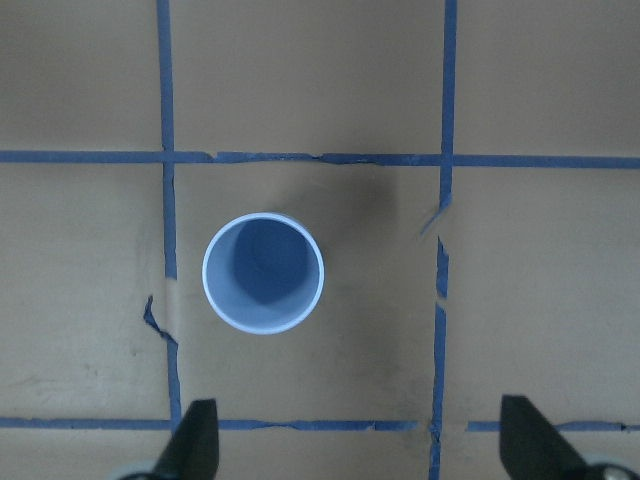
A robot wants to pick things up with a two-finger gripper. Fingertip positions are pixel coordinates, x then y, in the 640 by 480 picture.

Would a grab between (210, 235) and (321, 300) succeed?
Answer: Yes

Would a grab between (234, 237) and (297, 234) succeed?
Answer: No

